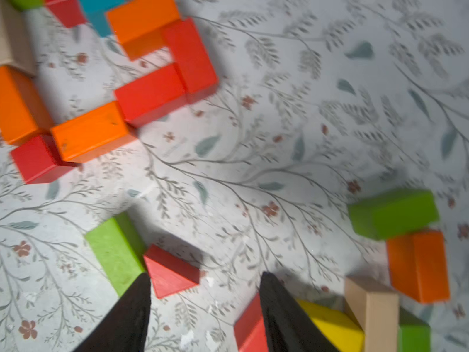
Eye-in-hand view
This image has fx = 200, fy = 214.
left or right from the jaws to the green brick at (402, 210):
right
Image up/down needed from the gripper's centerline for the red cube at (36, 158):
up
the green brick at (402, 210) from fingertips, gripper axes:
right by 176 mm; down by 22 mm; forward by 86 mm
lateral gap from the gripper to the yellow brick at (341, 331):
right by 119 mm
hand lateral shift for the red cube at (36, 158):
left by 148 mm
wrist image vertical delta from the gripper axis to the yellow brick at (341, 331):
down by 111 mm
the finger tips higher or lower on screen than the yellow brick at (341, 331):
higher
